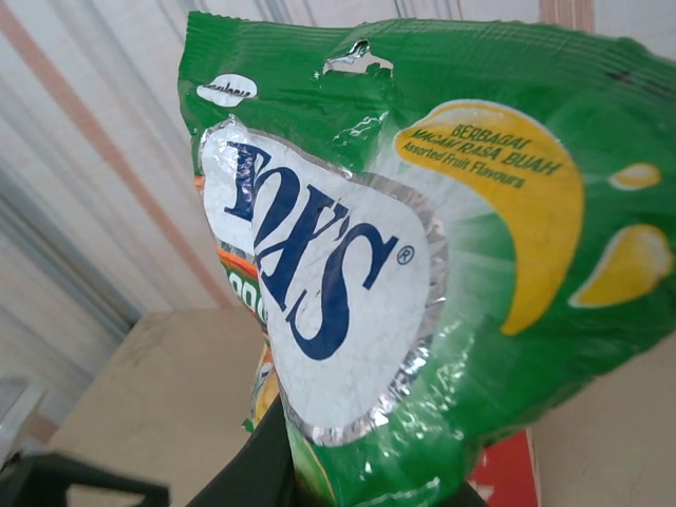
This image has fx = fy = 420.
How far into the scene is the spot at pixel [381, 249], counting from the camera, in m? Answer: 0.067m.
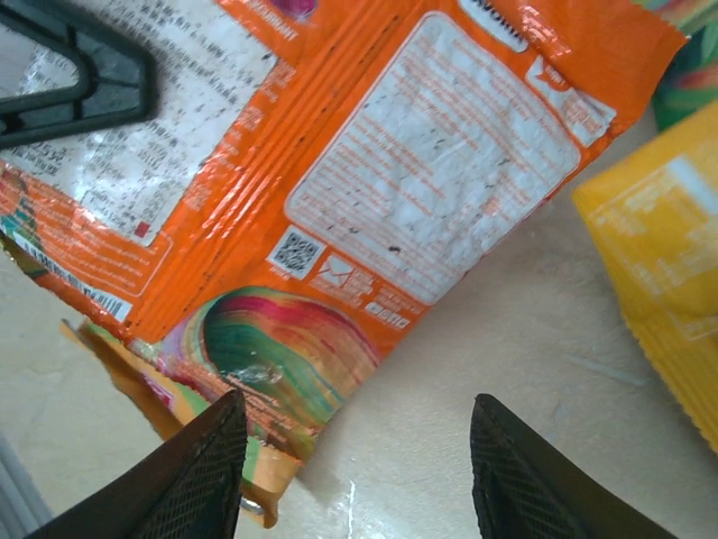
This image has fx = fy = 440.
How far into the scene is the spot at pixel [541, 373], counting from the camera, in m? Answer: 0.156m.
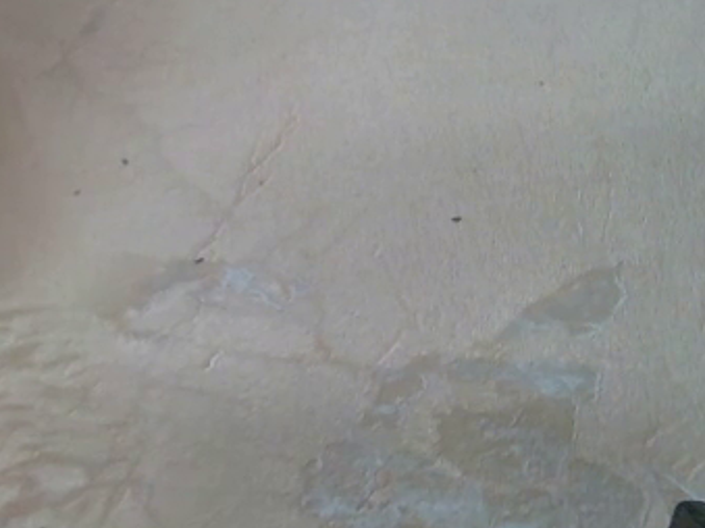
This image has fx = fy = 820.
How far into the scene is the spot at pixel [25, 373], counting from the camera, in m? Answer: 0.191m.
